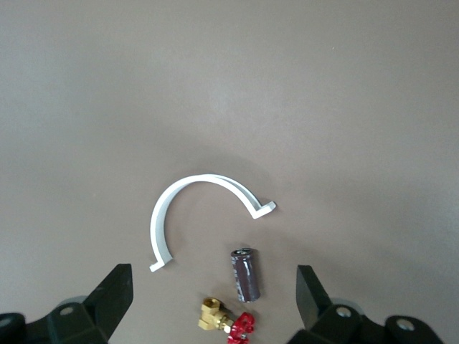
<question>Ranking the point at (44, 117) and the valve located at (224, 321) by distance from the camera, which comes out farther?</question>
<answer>Probably the point at (44, 117).</answer>
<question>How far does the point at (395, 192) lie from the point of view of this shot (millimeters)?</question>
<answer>I'd estimate 313 mm.</answer>
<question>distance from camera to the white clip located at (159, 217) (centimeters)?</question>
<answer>Somewhere near 39.2 cm.</answer>
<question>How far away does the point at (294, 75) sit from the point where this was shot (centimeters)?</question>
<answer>Somewhere near 33.7 cm.</answer>
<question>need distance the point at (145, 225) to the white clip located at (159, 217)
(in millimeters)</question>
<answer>The distance is about 43 mm.</answer>
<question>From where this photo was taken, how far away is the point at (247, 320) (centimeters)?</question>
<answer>I'd say 35.4 cm.</answer>
